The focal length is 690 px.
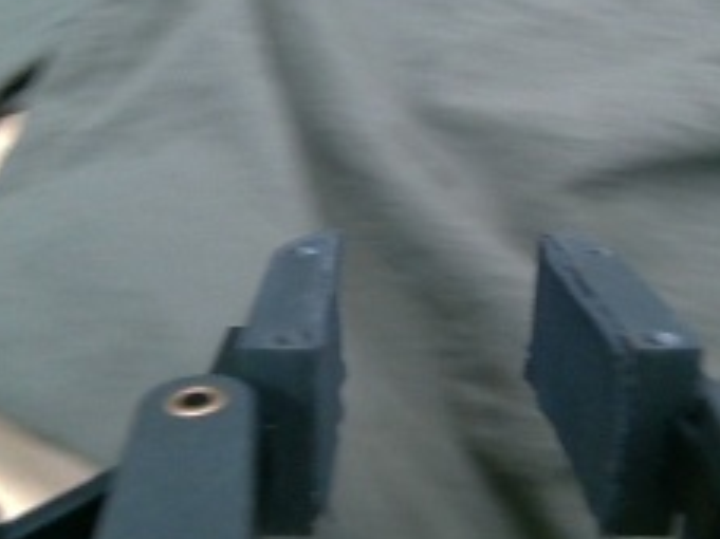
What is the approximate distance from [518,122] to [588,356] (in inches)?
5.53

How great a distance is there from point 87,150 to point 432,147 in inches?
4.40

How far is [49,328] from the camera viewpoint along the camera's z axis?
17.9 cm

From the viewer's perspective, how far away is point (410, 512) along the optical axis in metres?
0.131

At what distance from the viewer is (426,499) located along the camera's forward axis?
134mm

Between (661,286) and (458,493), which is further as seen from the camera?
(661,286)

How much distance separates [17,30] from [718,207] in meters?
0.257

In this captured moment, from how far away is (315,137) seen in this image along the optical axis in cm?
21.1

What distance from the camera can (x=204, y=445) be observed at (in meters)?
0.064

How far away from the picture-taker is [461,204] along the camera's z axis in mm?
187

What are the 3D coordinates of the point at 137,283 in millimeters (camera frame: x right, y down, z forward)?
(-58, 4, 184)

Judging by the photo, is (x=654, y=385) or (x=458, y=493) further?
(x=458, y=493)

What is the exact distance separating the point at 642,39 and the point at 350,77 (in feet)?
0.319

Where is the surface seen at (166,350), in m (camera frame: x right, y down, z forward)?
(-0.047, 0.020, 0.172)

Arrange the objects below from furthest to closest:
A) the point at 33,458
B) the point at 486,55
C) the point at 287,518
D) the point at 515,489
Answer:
the point at 486,55 → the point at 33,458 → the point at 515,489 → the point at 287,518

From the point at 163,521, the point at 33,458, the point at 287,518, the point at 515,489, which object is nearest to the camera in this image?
the point at 163,521

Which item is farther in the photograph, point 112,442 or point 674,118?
point 674,118

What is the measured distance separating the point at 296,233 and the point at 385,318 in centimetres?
3.7

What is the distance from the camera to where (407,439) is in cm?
15.2

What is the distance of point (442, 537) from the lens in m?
0.125

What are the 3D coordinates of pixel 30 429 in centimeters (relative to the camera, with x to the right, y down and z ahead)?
(-7.7, 3.7, 16.5)

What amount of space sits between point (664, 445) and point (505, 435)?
7.1cm

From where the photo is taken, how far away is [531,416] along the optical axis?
0.142 m
